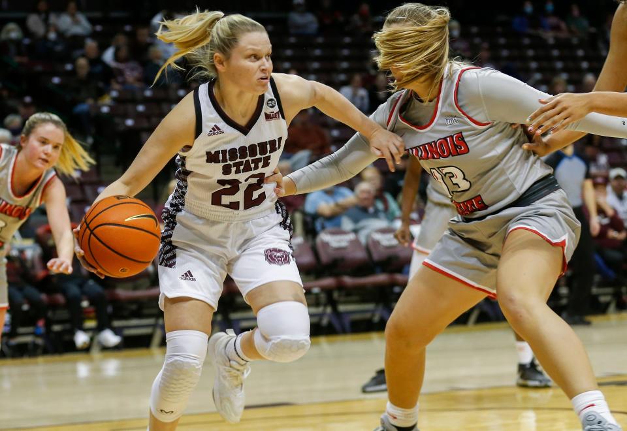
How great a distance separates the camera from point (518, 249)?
135 inches

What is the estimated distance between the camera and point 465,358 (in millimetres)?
7422

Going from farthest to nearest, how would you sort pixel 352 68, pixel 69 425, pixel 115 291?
1. pixel 352 68
2. pixel 115 291
3. pixel 69 425

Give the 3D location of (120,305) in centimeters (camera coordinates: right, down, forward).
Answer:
(-209, 98, 926)

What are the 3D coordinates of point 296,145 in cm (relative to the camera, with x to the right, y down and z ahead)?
(-23, -94, 1141)

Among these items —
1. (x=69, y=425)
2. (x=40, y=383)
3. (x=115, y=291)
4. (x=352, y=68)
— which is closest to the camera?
(x=69, y=425)

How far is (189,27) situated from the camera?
379 cm

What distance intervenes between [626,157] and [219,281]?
1104 centimetres

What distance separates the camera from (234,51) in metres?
3.66

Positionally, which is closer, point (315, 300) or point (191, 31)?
point (191, 31)

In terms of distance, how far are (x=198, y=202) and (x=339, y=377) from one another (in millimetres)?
3184

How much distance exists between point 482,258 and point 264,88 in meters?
1.21

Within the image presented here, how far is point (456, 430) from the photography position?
14.7 feet

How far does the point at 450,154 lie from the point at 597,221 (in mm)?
7097

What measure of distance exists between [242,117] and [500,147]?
113 centimetres

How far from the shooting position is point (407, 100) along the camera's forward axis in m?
3.94

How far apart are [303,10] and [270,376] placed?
1079 centimetres

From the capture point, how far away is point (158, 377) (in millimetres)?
3699

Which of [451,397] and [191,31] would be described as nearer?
[191,31]

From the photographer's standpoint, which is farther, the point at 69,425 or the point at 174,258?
the point at 69,425

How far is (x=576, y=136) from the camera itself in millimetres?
3781

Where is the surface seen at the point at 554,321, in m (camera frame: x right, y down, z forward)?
(0.90, 0.40, 3.21)

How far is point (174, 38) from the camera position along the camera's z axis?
12.3 feet
